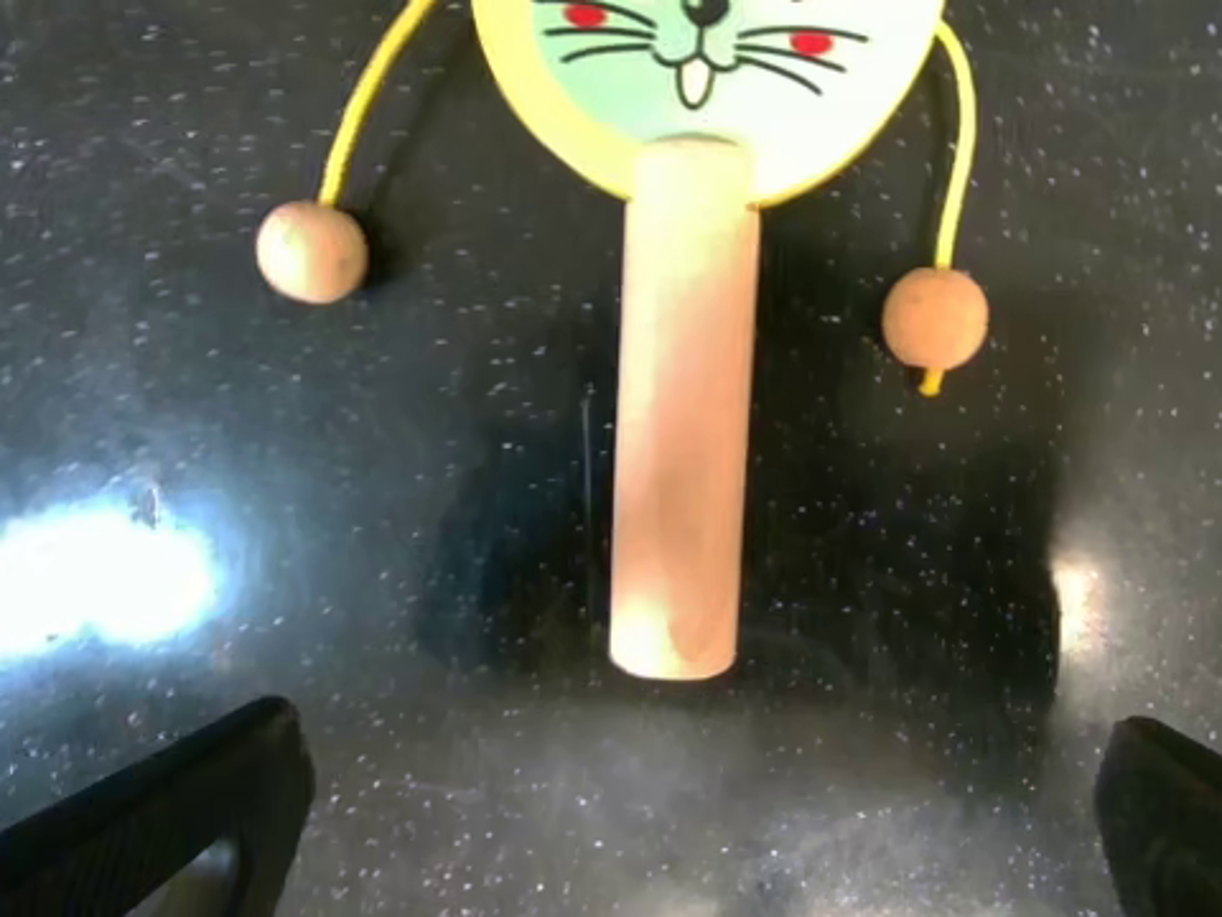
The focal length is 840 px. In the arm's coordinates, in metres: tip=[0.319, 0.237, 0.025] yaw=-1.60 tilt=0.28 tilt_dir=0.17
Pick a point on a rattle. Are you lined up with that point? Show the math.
Rattle: at (703, 77)
Going straight down, the gripper lands at: (712, 672)
Gap right in the picture: about -0.001 m
Gap up in the picture: about 0.071 m
Picture right, in the arm's axes = (cos(yaw), sin(yaw)) = (cos(-1.60), sin(-1.60)) = (-0.029, -1.000)
Picture up, in the arm's axes = (-sin(yaw), cos(yaw)) = (1.000, -0.029)
Move = gap right * picture right + gap up * picture up = -0.001 * (-0.029, -1.000) + 0.071 * (1.000, -0.029) = (0.071, -0.001) m
Target = tip + move = (0.319, 0.237) + (0.071, -0.001) = (0.390, 0.236) m
Length of the move = sqrt(0.071^2 + (-0.001)^2) = 0.071 m
Lined up (within 0.02 m)? 0.071 >= 0.02, so no
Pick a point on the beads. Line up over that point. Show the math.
Beads: at (933, 317)
Going straight down, the gripper lands at: (712, 672)
Gap right in the picture: about 0.023 m
Gap up in the picture: about 0.049 m
Picture right, in the arm's axes = (cos(yaw), sin(yaw)) = (cos(-1.60), sin(-1.60)) = (-0.029, -1.000)
Picture up, in the arm's axes = (-sin(yaw), cos(yaw)) = (1.000, -0.029)
Move = gap right * picture right + gap up * picture up = 0.023 * (-0.029, -1.000) + 0.049 * (1.000, -0.029) = (0.048, -0.024) m
Target = tip + move = (0.319, 0.237) + (0.048, -0.024) = (0.367, 0.213) m
Length of the move = sqrt(0.048^2 + (-0.024)^2) = 0.054 m
Lined up before moving (within 0.02 m)? 0.054 >= 0.02, so no
